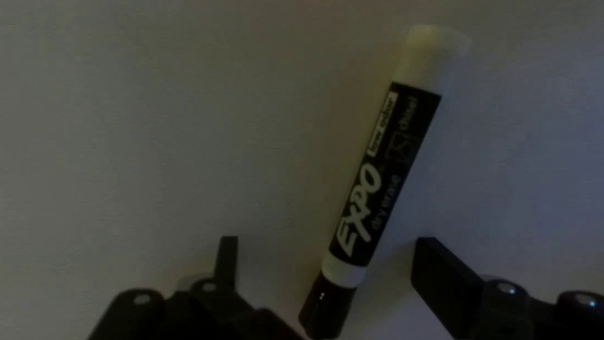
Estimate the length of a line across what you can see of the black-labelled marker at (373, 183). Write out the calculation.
True size ≈ 1.6 cm
Edges: (355, 176), (400, 194)
Size in pixels = sqrt((400 - 355)^2 + (194 - 176)^2) = 48 px
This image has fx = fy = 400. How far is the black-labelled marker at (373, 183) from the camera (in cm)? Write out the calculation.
Distance = focal length * true size / size in pixels = 400 * 1.6 / 48 = 13.3 cm
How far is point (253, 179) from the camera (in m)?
0.159
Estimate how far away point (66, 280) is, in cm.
17.9
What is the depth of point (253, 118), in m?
0.150
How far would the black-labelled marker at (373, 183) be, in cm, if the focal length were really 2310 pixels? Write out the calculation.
Distance = focal length * true size / size in pixels = 2310 * 1.6 / 48 = 77.0 cm
